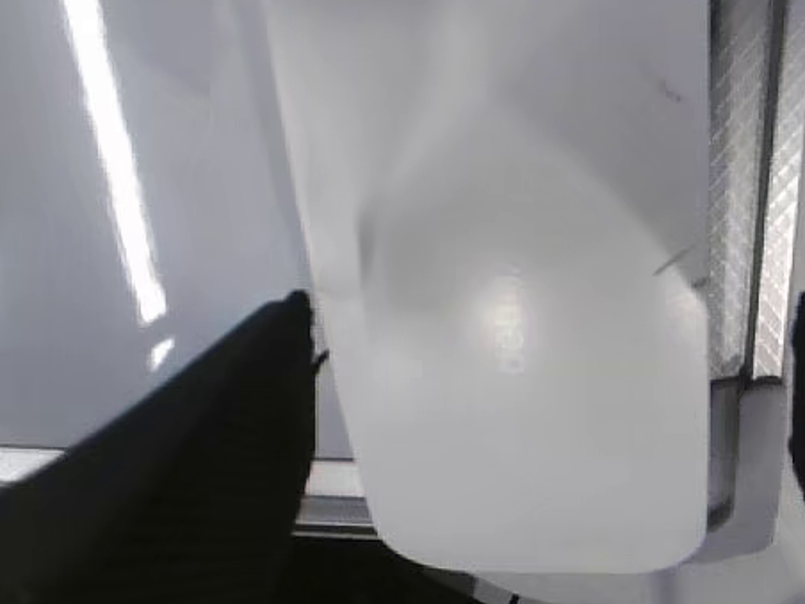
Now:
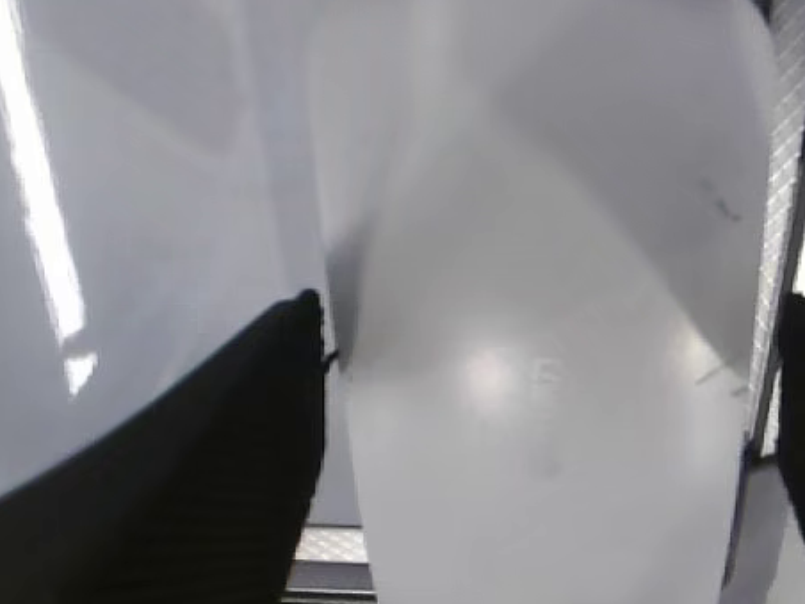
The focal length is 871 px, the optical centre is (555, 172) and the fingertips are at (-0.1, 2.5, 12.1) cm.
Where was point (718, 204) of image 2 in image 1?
[660, 85]
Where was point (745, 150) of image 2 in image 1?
[686, 38]
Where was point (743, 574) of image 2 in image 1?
[743, 508]
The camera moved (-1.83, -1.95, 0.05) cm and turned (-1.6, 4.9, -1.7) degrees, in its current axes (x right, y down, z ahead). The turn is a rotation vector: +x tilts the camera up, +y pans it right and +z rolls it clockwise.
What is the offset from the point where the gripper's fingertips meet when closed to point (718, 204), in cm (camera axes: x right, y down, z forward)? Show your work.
Same point in image 1: (660, 85)
Lens distortion: small
Corrected for the turn = (660, 85) rotated by (1.6, -4.9, 1.7) degrees = (588, 63)
Shift in y = 63 - 204 = -141 px
Pixels from centre = 63 - 172 = -109 px
Depth = (focal length * move down - pixels from centre * move ahead) / shift = (871 * (-1.95) - (-109) * 0.05) / (-141) = (-1698.45 - (-5.45)) / (-141) = -1693 / (-141) = 12.0 cm
Right of the camera = (x - centre x) * depth / focal length = (718 - 555) * 12.0 / 871 = 2.2 cm
Down from the camera = (y - centre y) * depth / focal length = (204 - 172) * 12.0 / 871 = 0.4 cm
Offset = (right, down, depth) - fingertips = (2.2, 0.4, 12.0) - (-0.1, 2.5, 12.1) = (2.3, -2.1, -0.1) cm
Is that point where the fingertips would close? no
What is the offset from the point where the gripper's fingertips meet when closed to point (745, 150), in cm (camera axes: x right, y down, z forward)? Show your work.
Same point in image 1: (686, 38)
Lens distortion: small
Corrected for the turn = (686, 38) rotated by (1.6, -4.9, 1.7) degrees = (615, 17)
Shift in y = 17 - 150 = -133 px
Pixels from centre = 17 - 172 = -155 px
Depth = (focal length * move down - pixels from centre * move ahead) / shift = (871 * (-1.95) - (-155) * 0.05) / (-133) = (-1698.45 - (-7.75)) / (-133) = -1690.7 / (-133) = 12.7 cm
Right of the camera = (x - centre x) * depth / focal length = (745 - 555) * 12.7 / 871 = 2.8 cm
Down from the camera = (y - centre y) * depth / focal length = (150 - 172) * 12.7 / 871 = -0.3 cm
Offset = (right, down, depth) - fingertips = (2.8, -0.3, 12.7) - (-0.1, 2.5, 12.1) = (2.9, -2.8, 0.6) cm
Is that point where the fingertips would close? no
